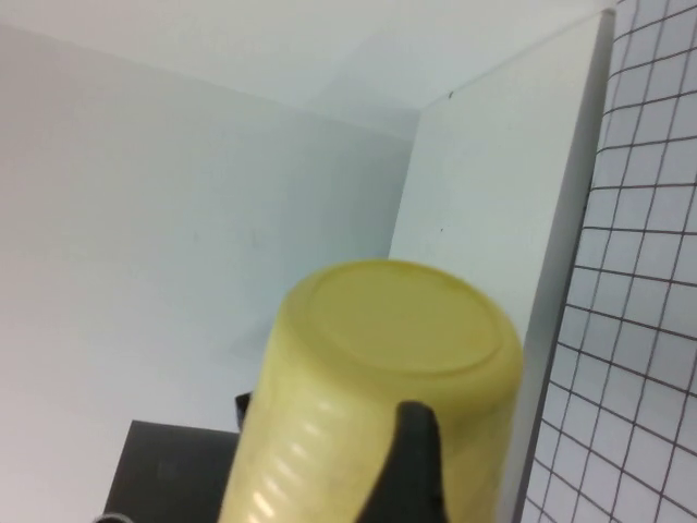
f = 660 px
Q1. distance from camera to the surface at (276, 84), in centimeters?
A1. 132.1 centimeters

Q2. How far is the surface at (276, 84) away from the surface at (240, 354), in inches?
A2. 22.3 inches

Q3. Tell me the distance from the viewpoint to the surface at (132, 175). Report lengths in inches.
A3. 52.1 inches

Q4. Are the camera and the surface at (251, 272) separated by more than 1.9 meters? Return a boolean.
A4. false

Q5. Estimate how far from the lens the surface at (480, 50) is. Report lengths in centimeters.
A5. 99.6 centimeters

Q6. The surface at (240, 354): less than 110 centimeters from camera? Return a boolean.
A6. false

